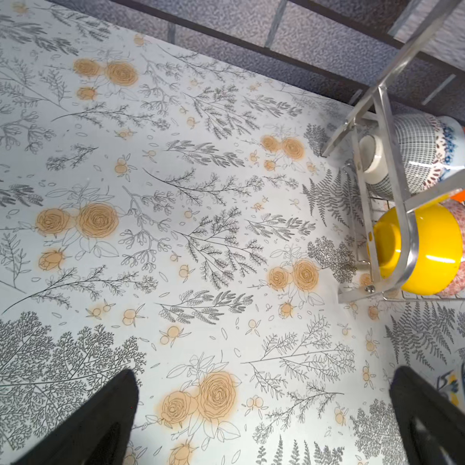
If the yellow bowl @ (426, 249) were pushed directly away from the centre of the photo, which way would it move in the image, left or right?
right
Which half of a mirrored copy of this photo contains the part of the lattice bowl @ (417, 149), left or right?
left
